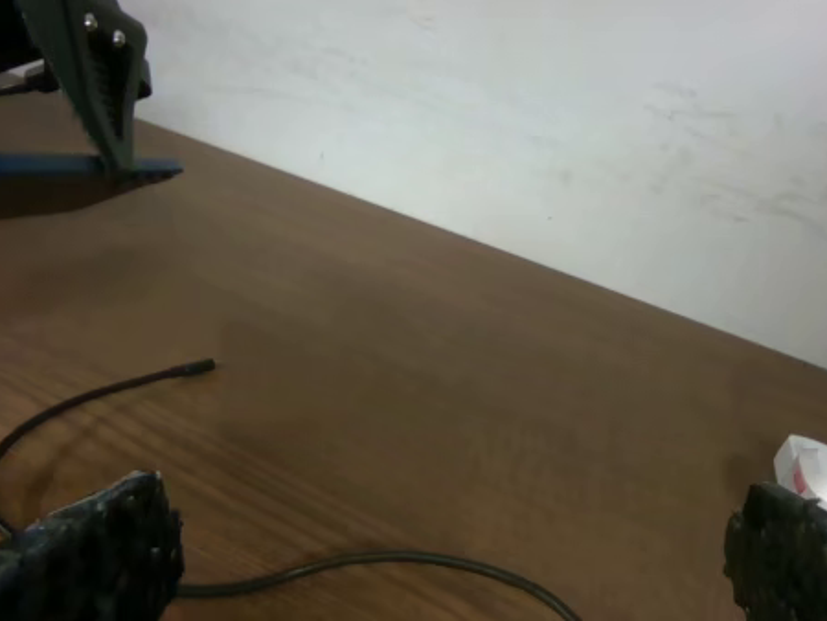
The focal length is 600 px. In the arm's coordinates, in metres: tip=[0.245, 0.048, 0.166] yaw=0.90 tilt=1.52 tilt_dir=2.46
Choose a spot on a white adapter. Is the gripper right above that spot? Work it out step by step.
White adapter: pixel (822, 473)
Spot straight below the gripper: below the picture
Gap right in the picture ≈ 0.238 m
Gap up in the picture ≈ 0.181 m
Picture right, in the arm's axes = (cos(yaw), sin(yaw)) = (cos(0.90), sin(0.90)) = (0.622, 0.783)
Picture up, in the arm's axes = (-sin(yaw), cos(yaw)) = (-0.783, 0.622)
Move = gap right × picture right + gap up × picture up = 0.238 × (0.622, 0.783) + 0.181 × (-0.783, 0.622) = (0.006, 0.299) m
Goal = tip + move = (0.245, 0.048) + (0.006, 0.299) = (0.251, 0.347) m
Length of the move = √(0.006² + 0.299²) = 0.299 m
Lined up (within 0.02 m)? 0.299 ≥ 0.02, so no
